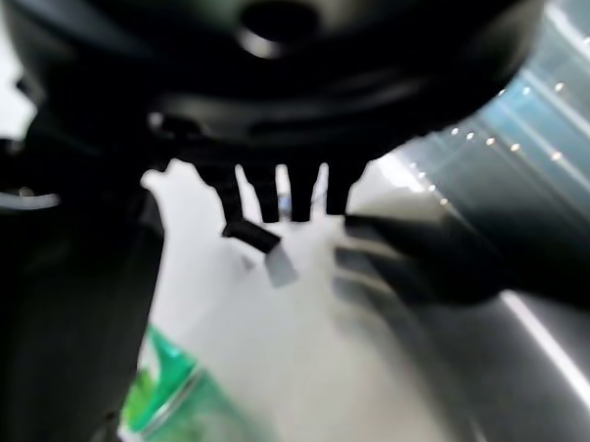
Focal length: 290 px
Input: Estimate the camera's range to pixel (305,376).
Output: Around 128 millimetres.
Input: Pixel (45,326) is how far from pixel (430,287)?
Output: approx 143 millimetres
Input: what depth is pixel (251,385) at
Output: I'd estimate 136 millimetres.
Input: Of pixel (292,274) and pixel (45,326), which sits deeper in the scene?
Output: Pixel (292,274) sits farther back.
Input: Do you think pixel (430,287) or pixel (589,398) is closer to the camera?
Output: It's pixel (589,398).
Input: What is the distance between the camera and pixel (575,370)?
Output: Roughly 106 millimetres.
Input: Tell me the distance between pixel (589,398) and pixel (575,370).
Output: Roughly 10 millimetres in a straight line.
